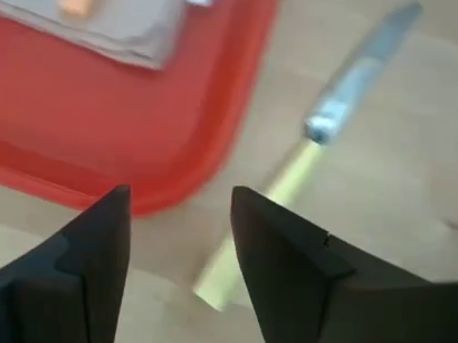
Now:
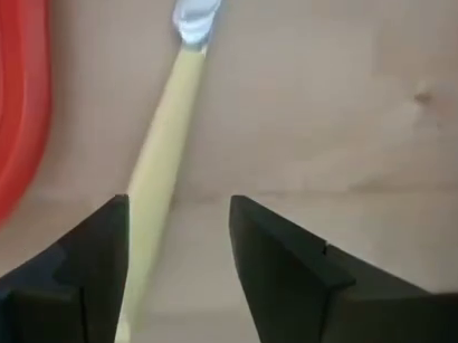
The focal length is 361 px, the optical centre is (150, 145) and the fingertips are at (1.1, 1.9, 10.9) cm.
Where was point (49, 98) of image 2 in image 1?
[227, 144]
